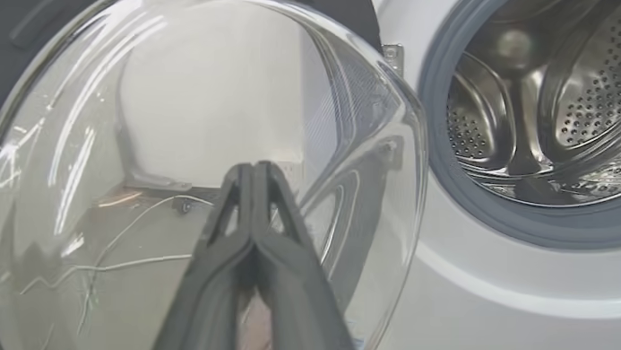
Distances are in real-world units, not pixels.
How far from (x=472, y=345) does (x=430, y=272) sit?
4.85 inches

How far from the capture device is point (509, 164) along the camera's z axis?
88.4 cm

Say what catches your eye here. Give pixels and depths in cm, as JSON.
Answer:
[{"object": "white washing machine", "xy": [601, 338], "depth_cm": 54.8}]

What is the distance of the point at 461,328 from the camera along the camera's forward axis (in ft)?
1.916

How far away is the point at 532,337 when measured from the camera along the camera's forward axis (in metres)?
0.567

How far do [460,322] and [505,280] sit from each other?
0.079 m

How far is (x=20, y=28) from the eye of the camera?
0.559 ft

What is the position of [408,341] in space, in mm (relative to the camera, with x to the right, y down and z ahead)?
(129, 223, 614)

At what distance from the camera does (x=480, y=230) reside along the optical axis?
21.40 inches

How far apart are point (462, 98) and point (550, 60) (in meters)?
0.159

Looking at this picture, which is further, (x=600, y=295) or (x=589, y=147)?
(x=589, y=147)

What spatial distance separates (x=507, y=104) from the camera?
0.836 m

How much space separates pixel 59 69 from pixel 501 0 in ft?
1.346

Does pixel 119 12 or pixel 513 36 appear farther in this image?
pixel 513 36

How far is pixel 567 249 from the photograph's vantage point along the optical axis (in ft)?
1.734

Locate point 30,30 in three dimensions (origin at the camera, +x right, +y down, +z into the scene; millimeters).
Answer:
(-120, -62, 173)

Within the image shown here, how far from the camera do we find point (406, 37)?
46.7 cm

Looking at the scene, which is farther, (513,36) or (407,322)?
(513,36)
